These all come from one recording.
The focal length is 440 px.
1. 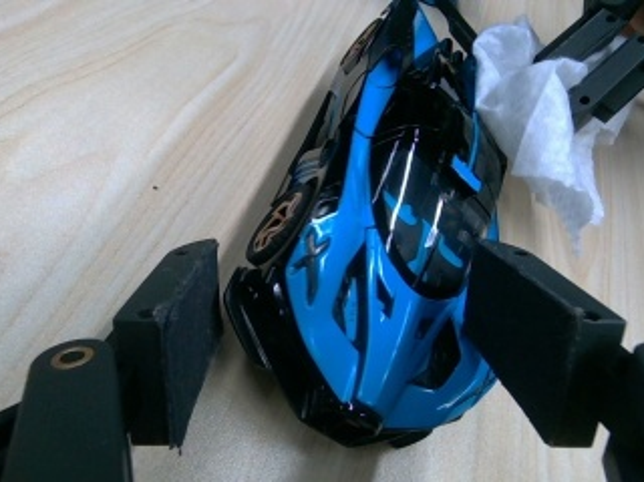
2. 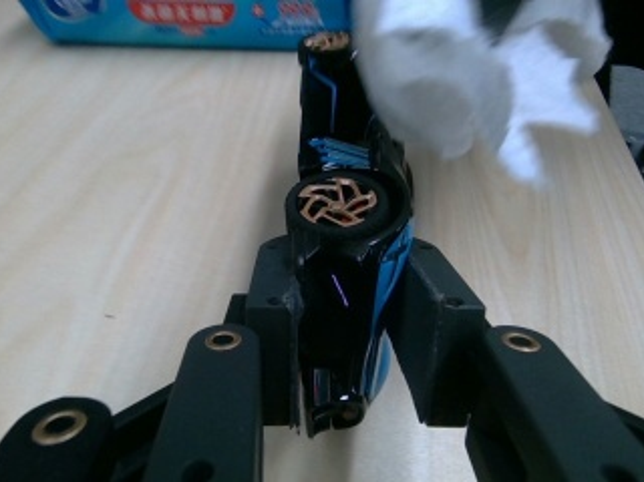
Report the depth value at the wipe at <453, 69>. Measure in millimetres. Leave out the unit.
92
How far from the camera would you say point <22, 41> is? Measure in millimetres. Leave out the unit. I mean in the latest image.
273
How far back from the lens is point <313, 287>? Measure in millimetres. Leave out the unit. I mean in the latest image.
88
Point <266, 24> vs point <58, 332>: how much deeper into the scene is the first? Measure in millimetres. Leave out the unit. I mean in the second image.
115
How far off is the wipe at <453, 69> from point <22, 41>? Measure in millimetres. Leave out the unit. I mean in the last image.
300
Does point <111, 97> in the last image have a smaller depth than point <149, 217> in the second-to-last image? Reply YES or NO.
NO
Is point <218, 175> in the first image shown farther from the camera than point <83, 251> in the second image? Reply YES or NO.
NO
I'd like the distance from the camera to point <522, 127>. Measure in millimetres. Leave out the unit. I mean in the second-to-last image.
121
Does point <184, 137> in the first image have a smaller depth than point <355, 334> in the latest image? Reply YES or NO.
NO
